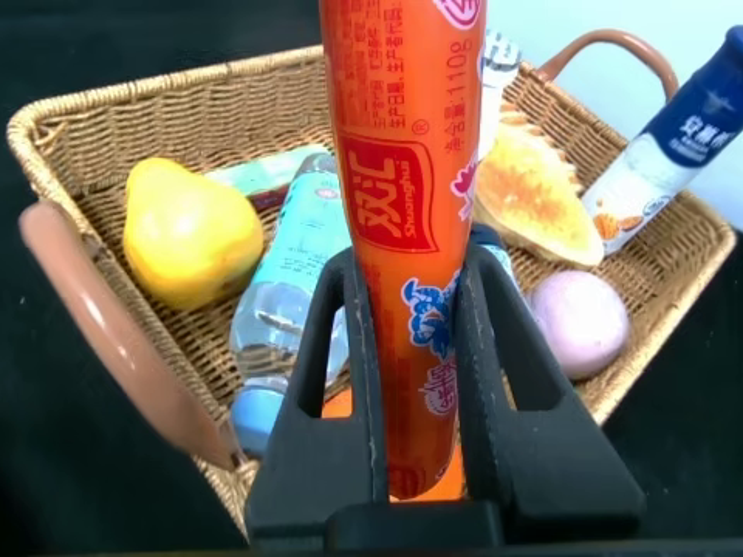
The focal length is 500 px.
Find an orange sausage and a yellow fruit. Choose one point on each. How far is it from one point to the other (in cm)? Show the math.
Orange sausage: pixel (398, 184), depth: about 9.2 cm
Yellow fruit: pixel (189, 232), depth: about 23.0 cm
Offset across the image: about 8.7 cm
Depth offset = 23.0 - 9.2 = 13.8 cm
Distance = sqrt(offset across the image^2 + depth offset^2) = sqrt(8.7^2 + 13.8^2) = 16.3 cm
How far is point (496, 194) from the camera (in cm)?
35.4
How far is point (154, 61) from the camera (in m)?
0.394
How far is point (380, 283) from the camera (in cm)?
10.6
